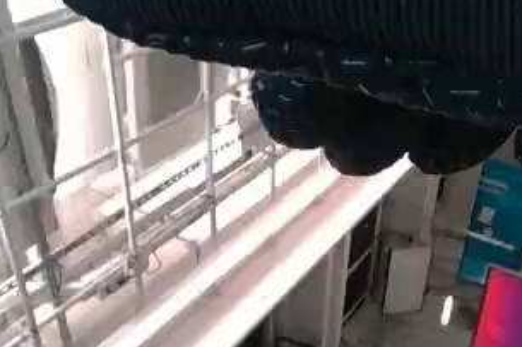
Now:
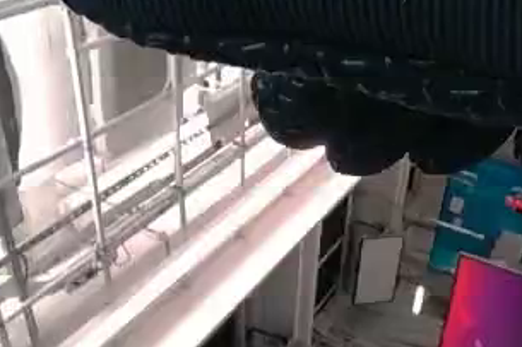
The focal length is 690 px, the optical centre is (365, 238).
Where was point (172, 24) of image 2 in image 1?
on the gripper
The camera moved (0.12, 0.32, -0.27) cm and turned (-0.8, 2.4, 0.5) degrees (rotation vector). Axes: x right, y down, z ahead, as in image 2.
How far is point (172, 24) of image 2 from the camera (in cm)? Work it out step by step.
In image 1: it moves with the camera, so can't triangulate
Depth ≈ 7.8 cm
